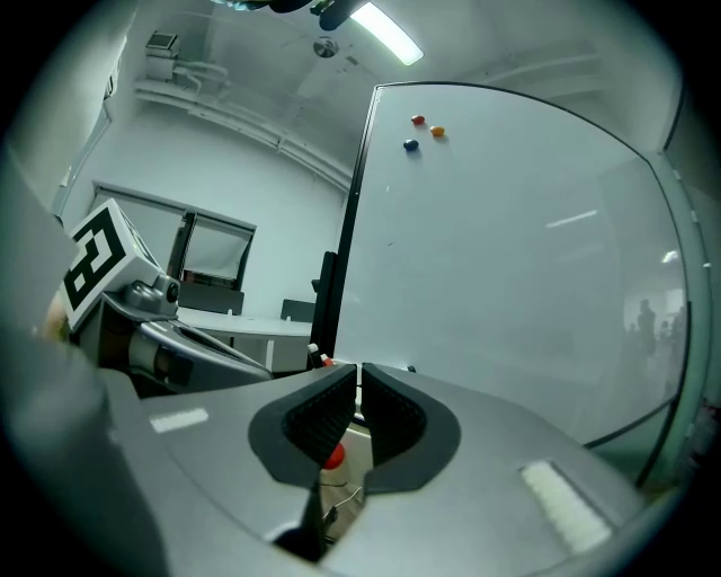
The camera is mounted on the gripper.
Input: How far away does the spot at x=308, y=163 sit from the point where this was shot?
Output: about 1.85 metres
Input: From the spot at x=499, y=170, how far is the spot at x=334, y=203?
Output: about 2.44 metres
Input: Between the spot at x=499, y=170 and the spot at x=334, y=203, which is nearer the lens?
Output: the spot at x=499, y=170
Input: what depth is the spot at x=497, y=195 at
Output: about 0.22 metres
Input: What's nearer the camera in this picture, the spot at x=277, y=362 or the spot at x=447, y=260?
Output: the spot at x=447, y=260
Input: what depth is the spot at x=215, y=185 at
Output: about 1.39 metres
